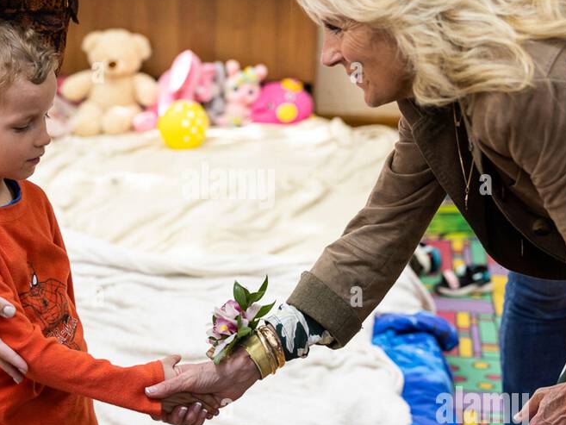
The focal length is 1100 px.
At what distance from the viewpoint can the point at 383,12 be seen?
4.05ft

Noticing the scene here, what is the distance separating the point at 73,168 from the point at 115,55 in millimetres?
773

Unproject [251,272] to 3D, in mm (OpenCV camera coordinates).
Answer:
(-81, 156, 2849)

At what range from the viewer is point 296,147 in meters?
3.97

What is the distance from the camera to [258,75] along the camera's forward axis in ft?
14.3

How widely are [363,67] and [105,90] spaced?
308 cm

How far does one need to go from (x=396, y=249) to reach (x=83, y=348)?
18.3 inches

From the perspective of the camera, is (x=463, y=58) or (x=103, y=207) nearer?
(x=463, y=58)

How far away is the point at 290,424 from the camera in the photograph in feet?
7.21

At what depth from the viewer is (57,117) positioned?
4.14 meters

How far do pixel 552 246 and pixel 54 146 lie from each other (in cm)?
275

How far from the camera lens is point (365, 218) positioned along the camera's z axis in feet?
5.23

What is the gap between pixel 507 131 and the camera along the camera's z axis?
123 centimetres

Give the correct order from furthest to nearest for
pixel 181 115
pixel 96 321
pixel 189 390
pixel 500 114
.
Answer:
pixel 181 115 > pixel 96 321 > pixel 189 390 > pixel 500 114

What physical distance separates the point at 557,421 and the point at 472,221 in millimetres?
278

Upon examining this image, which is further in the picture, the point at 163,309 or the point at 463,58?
the point at 163,309

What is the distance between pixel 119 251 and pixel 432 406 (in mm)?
944

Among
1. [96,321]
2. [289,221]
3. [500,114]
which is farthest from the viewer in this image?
[289,221]

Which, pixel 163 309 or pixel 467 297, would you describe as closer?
pixel 163 309

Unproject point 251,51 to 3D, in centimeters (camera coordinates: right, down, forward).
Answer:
(-13, -65, 446)

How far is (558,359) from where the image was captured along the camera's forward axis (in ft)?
6.61

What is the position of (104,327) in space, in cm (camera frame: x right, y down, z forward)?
(-41, 27, 254)

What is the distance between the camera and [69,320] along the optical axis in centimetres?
143
